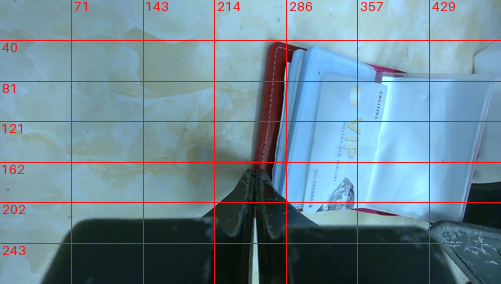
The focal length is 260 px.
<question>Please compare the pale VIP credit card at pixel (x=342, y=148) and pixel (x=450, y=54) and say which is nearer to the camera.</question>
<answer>the pale VIP credit card at pixel (x=342, y=148)</answer>
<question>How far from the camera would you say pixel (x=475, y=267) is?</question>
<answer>15.1 centimetres</answer>
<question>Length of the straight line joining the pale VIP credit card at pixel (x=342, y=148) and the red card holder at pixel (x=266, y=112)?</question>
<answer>5.4 centimetres</answer>
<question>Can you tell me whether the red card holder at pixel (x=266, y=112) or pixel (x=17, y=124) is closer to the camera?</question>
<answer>pixel (x=17, y=124)</answer>
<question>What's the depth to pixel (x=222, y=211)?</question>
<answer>8.6 centimetres</answer>
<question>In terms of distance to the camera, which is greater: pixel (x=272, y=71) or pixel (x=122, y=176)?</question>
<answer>pixel (x=272, y=71)</answer>
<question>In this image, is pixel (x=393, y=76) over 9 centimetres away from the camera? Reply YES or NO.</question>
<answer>YES</answer>
